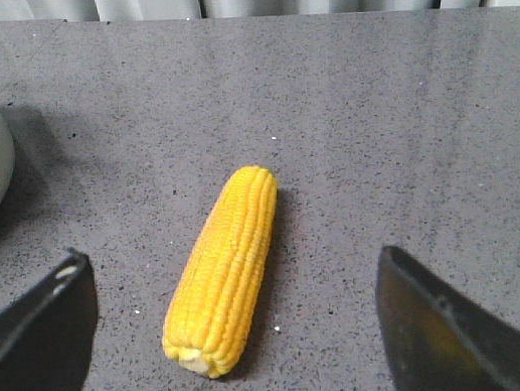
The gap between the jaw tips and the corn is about 19.2 cm.
